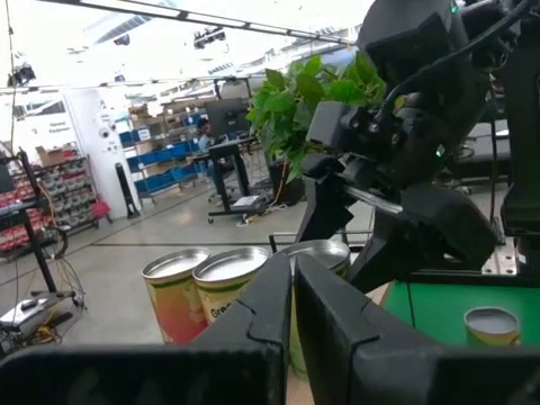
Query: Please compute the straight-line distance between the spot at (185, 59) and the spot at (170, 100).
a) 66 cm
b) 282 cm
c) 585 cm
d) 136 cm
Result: a
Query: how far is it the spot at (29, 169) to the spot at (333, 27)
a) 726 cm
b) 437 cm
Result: b
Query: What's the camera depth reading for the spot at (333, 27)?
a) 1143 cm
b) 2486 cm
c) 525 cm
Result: c
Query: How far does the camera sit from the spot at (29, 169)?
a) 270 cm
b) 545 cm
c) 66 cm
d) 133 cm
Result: a
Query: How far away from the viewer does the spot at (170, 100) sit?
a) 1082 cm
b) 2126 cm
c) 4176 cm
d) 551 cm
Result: d
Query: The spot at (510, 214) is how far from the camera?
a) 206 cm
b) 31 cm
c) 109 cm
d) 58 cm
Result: d
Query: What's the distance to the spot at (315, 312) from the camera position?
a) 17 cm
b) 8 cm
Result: b
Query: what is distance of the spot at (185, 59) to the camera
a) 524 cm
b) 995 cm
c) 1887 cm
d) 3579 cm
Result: a
